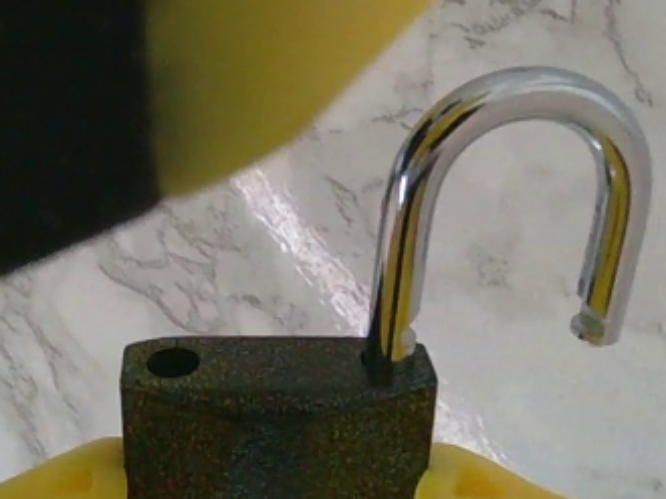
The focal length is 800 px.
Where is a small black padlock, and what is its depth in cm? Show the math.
Location: (275, 465)
Opposite edges: (128, 474), (422, 474)
Apparent size = 422 - 128 = 294 px
True size ~ 3.0 cm
Distance = focal length * true size / apparent size = 800 * 3.0 / 294 = 8.2 cm
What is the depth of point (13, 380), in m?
0.236
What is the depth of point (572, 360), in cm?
15.6
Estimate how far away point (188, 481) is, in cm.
8.0
